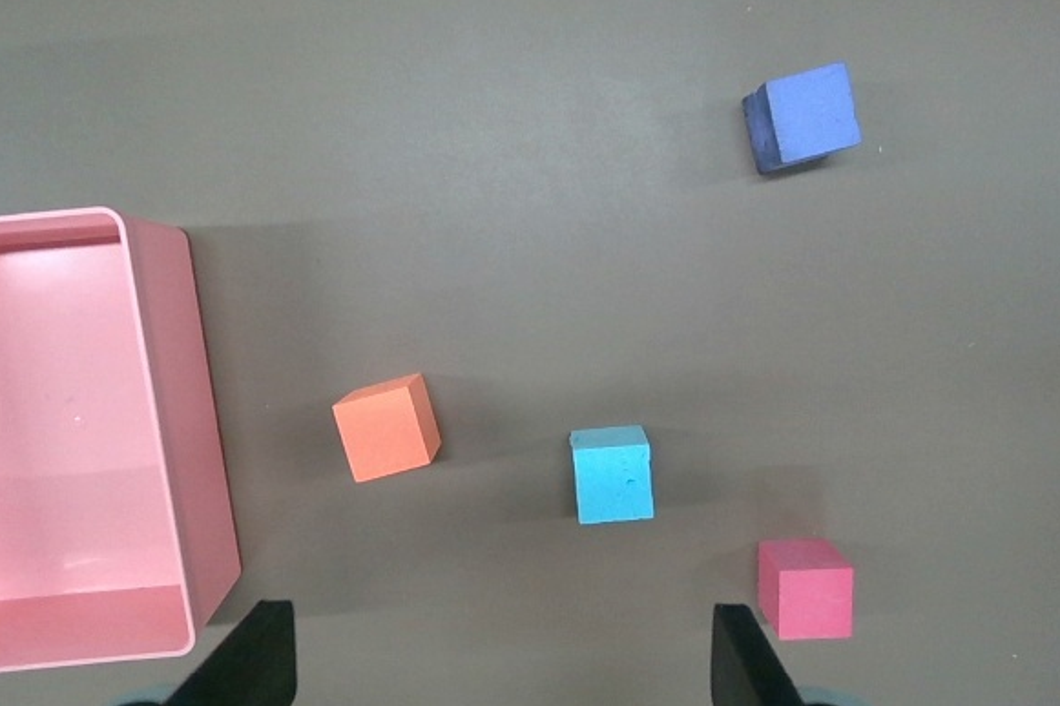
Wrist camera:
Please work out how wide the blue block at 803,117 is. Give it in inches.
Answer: 2.9 inches
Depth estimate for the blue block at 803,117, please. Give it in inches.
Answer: 19.7 inches
